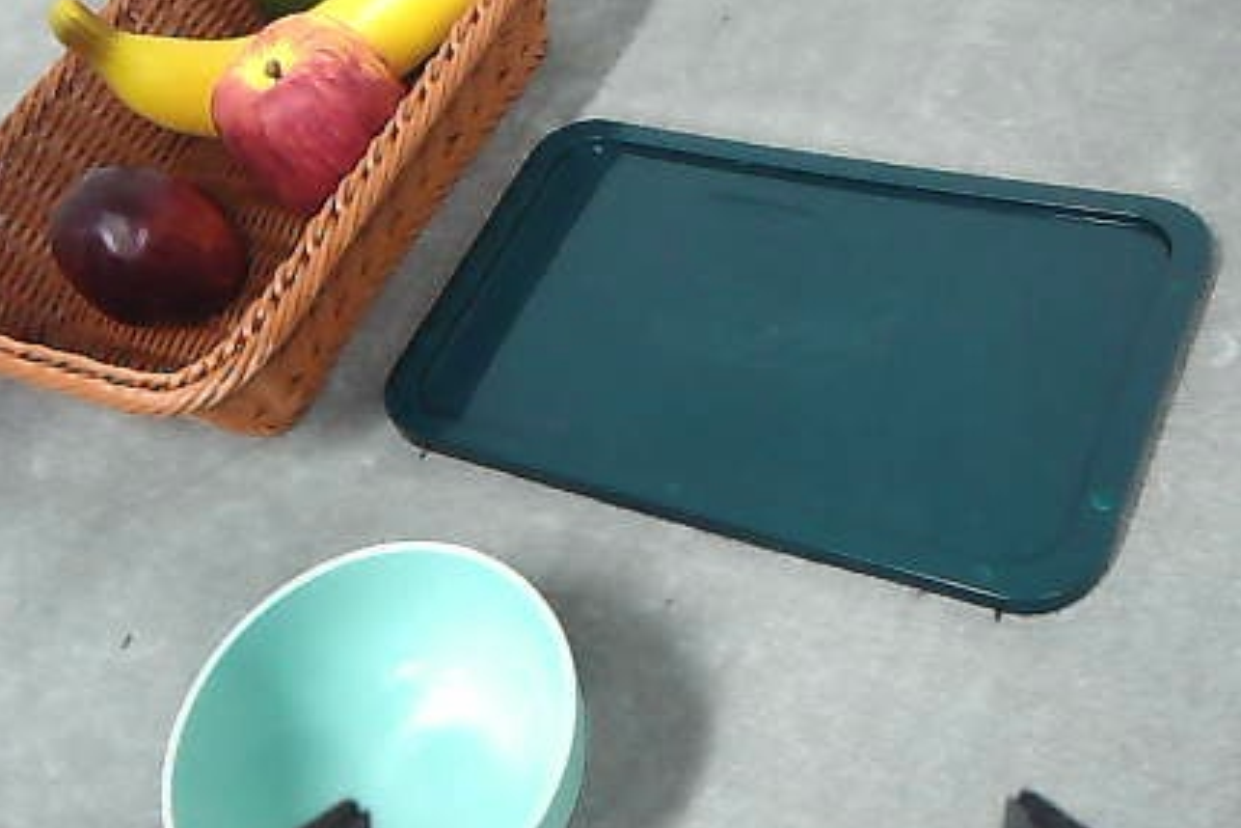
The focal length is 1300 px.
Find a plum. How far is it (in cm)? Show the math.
Location: (146, 238)
Opposite edges: (92, 302), (202, 192)
Apparent size = √((202 - 92)² + (302 - 192)²) = 156 px
True size ≈ 5.9 cm
Depth = focal length × true size / apparent size = 1300 × 5.9 / 156 = 49.2 cm
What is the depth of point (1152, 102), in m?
0.480
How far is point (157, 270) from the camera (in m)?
0.494
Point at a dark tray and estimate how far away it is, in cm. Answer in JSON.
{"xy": [805, 360], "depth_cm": 45.4}
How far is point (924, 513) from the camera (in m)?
0.410
